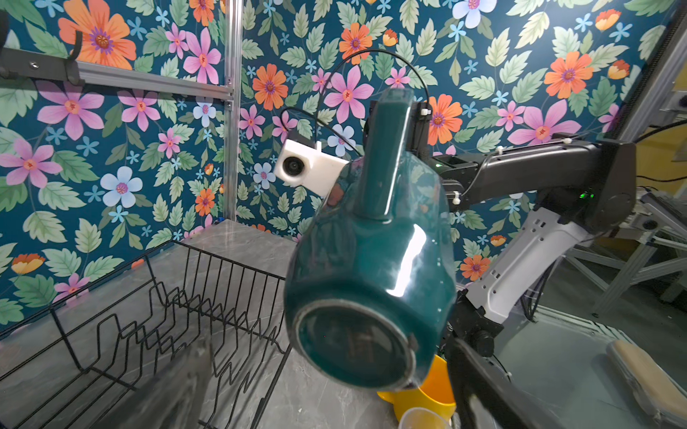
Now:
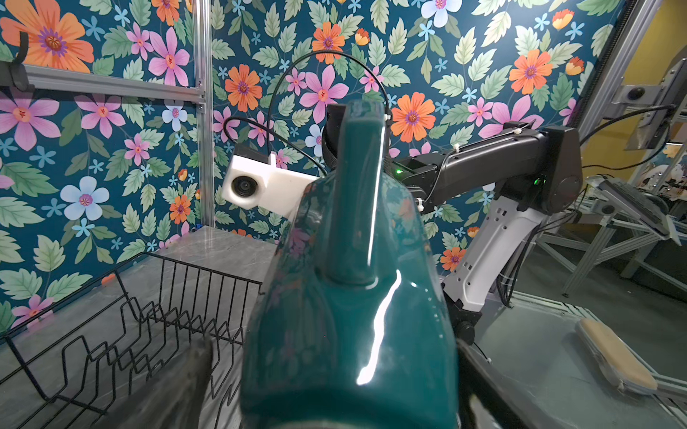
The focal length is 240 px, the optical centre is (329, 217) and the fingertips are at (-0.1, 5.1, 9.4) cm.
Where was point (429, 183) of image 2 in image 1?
[468, 179]
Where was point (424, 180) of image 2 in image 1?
[463, 176]
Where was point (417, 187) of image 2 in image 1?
[455, 181]
